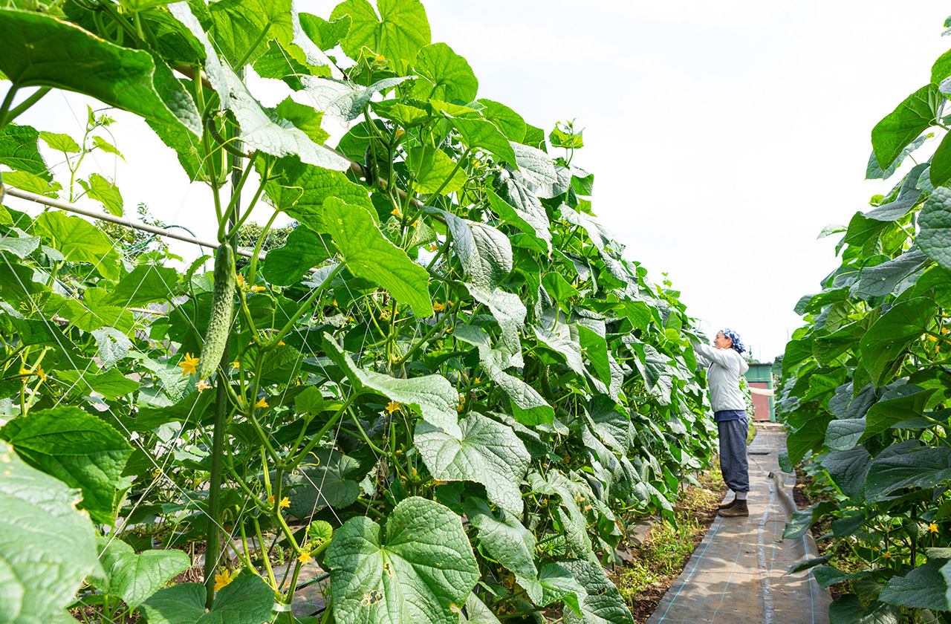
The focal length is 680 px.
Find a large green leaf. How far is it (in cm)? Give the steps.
Location: (403, 390)
Endpoints: (325, 349), (458, 414)
Size in the image = sqrt((458 - 325)**2 + (414 - 349)**2) = 148 px
Real size ~ 22.4 cm
Distance from the camera = focal length * real size / size in the image = 680 * 22.4 / 148 = 102.9 cm
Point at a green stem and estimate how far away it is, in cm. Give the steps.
Location: (302, 308)
Endpoints: (265, 350), (342, 263)
Size in the image = sqrt((342 - 265)**2 + (350 - 263)**2) = 116 px
Real size ~ 17.6 cm
Distance from the camera = focal length * real size / size in the image = 680 * 17.6 / 116 = 103.2 cm
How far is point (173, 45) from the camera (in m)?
0.926
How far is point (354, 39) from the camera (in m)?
1.414
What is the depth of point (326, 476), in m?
1.502
